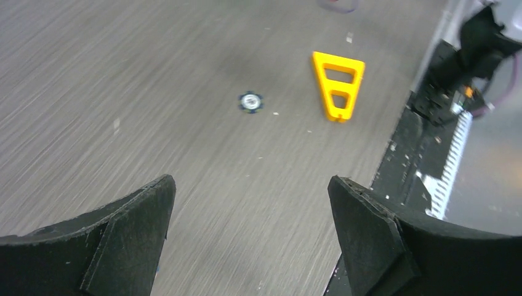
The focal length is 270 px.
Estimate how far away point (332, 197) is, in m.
0.14
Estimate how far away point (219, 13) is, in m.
0.48
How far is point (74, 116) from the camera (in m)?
0.38
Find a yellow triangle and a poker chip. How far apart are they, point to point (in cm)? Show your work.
Yellow triangle: at (334, 87), depth: about 45.6 cm
Poker chip: at (250, 100), depth: about 43.5 cm
Gap in the image plane: about 14.5 cm
Depth gap = 45.6 - 43.5 = 2.1 cm
Straight-line distance = sqrt(gap in the image plane^2 + depth gap^2) = sqrt(14.5^2 + 2.1^2) = 14.7 cm
